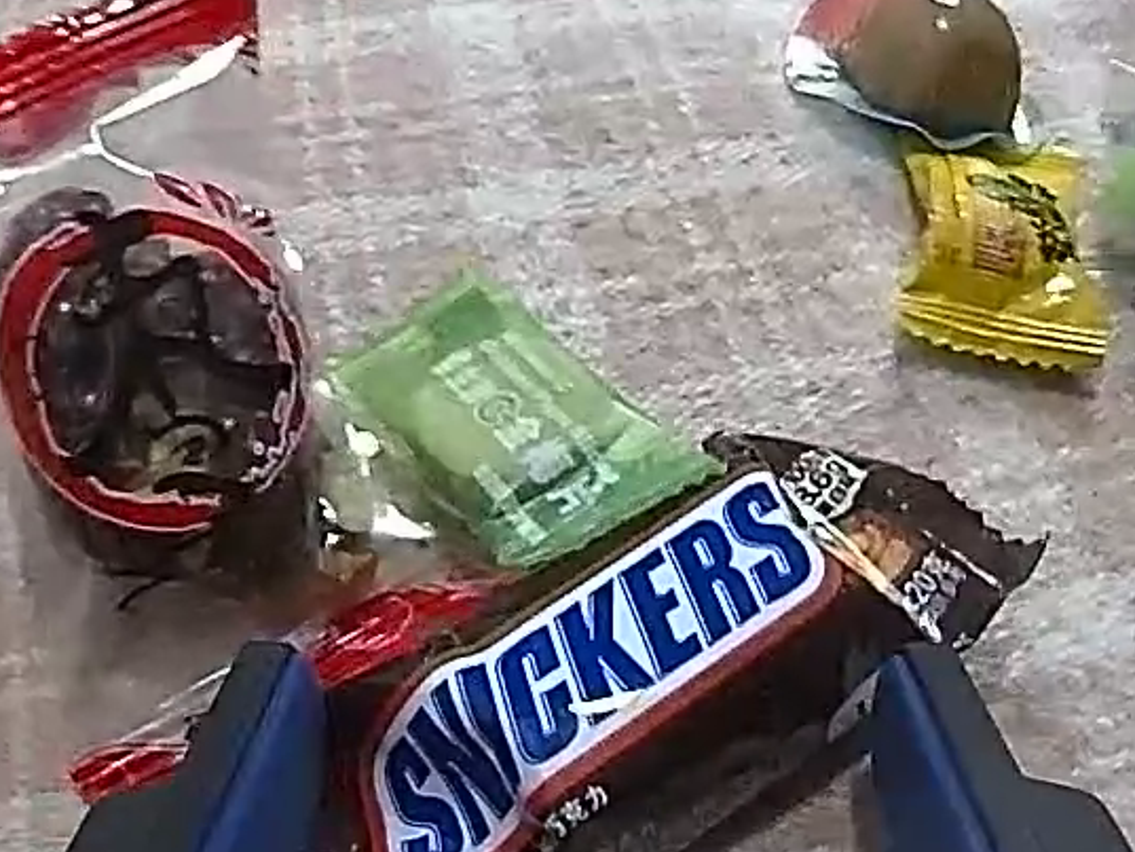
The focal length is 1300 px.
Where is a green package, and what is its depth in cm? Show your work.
Position in the image: (466, 396)
Opposite edges: (440, 513), (578, 358)
Size in pixels = sqrt((578 - 440)**2 + (513 - 358)**2) = 208 px
Physical size ~ 2.3 cm
Distance = focal length * physical size / size in pixels = 1300 * 2.3 / 208 = 14.4 cm
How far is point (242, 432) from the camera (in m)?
0.121
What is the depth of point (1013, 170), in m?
0.180
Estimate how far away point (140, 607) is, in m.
0.133
